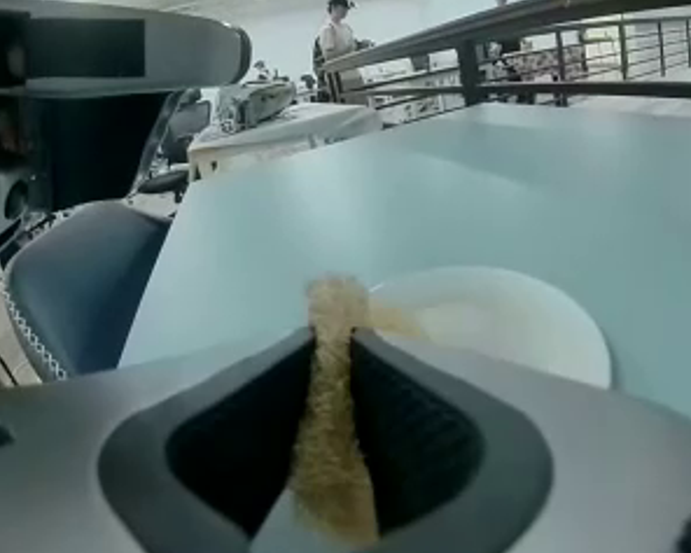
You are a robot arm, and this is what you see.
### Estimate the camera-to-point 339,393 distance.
Approx. 114mm

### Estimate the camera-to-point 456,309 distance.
Approx. 233mm

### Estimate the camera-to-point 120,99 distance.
Approx. 121mm

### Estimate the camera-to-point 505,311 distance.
Approx. 218mm

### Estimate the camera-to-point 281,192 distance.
Approx. 534mm

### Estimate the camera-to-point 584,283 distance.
Approx. 226mm

